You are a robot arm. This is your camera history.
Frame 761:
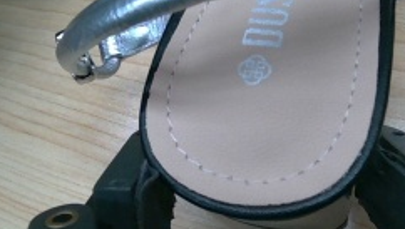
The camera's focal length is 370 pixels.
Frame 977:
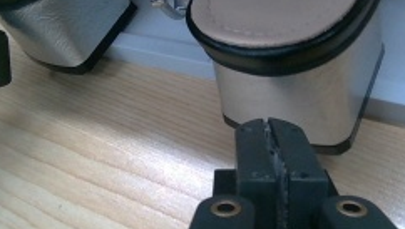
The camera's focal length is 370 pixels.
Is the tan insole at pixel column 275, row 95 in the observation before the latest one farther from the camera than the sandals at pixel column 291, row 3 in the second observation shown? No
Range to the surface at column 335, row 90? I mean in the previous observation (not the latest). Around 69 millimetres
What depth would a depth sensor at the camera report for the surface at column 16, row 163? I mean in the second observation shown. Around 192 millimetres
